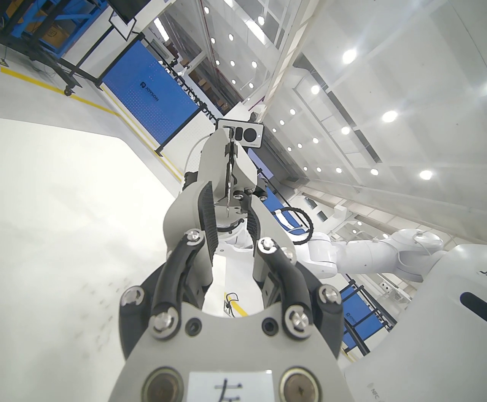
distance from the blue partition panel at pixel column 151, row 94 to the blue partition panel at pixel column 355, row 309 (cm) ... 499.8
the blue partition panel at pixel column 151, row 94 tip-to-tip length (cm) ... 138.8
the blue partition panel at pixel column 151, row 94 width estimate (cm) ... 87.1
